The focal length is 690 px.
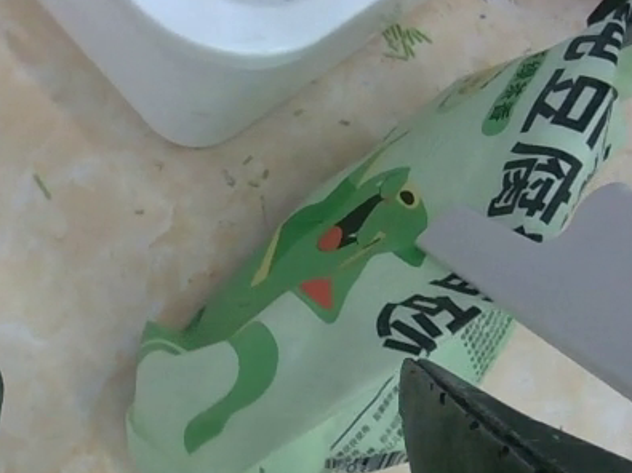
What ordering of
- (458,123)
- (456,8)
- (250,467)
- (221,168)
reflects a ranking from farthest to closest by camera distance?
(456,8) > (221,168) > (458,123) > (250,467)

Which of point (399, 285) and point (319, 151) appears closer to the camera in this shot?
point (399, 285)

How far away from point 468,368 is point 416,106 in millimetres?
215

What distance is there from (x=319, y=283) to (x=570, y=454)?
0.144m

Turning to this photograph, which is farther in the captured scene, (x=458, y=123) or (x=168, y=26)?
(x=458, y=123)

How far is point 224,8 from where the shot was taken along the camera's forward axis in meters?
0.219

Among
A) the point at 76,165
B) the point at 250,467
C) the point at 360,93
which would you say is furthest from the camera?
the point at 360,93

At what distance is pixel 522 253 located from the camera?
19.9 centimetres

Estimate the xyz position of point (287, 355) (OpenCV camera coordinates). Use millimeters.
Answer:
(-10, 38, 220)

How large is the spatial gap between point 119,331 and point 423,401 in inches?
8.54

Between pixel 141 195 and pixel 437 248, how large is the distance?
0.586 feet

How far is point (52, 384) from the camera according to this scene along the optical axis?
303mm

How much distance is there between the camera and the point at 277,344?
22.3 centimetres

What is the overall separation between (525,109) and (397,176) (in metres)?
0.050

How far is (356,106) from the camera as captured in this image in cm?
40.3

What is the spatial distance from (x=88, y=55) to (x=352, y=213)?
0.169 meters

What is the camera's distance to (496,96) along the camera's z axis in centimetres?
26.1

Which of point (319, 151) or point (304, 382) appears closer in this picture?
point (304, 382)

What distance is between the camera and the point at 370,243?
24.4 cm

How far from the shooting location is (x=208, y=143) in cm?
35.0

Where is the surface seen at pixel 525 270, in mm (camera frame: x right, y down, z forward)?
(54, 10, 194)

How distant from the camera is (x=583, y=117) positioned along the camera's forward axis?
0.765 ft

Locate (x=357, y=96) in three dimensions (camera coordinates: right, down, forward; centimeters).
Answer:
(2.1, -7.8, 40.5)
